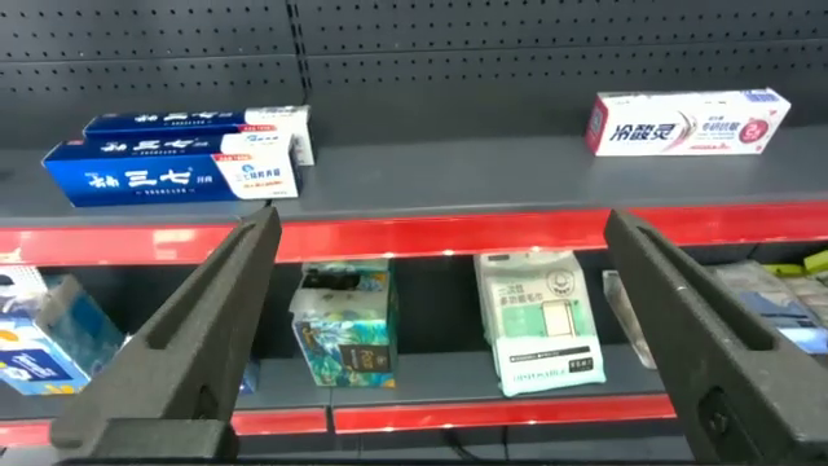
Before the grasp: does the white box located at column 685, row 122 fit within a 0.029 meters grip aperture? no
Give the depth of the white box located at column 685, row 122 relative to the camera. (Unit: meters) about 0.433 meters
